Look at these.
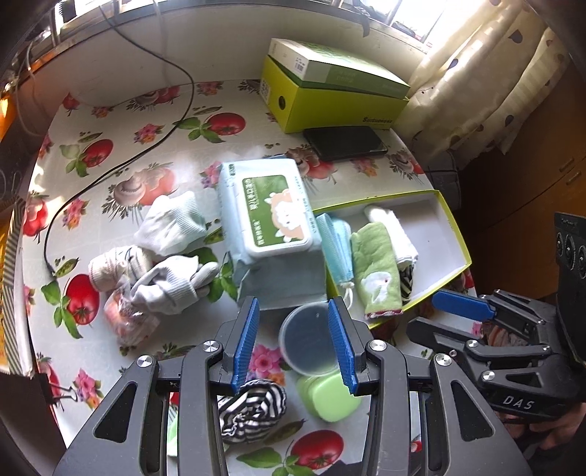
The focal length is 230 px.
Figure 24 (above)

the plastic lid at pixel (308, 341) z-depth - 19 centimetres
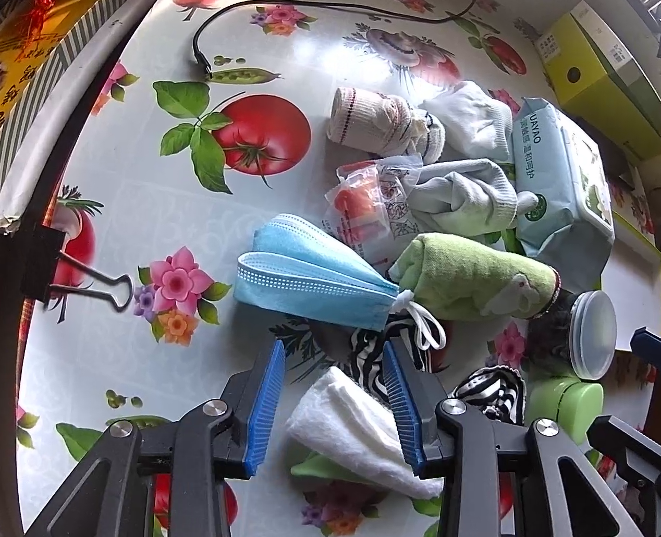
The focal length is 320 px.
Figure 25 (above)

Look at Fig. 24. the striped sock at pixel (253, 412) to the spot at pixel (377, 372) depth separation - 11 centimetres
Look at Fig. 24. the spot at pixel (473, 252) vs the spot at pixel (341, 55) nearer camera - the spot at pixel (341, 55)
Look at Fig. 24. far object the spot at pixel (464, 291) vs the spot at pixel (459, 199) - the spot at pixel (459, 199)
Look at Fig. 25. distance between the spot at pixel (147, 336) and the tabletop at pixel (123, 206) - 8 centimetres
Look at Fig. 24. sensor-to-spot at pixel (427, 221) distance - 35 centimetres
